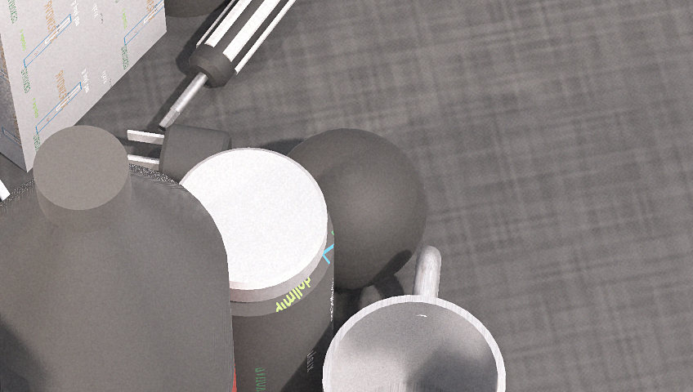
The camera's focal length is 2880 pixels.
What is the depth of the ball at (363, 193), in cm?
118.9
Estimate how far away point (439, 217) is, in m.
1.240
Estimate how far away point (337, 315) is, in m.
1.218
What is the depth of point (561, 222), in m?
1.239
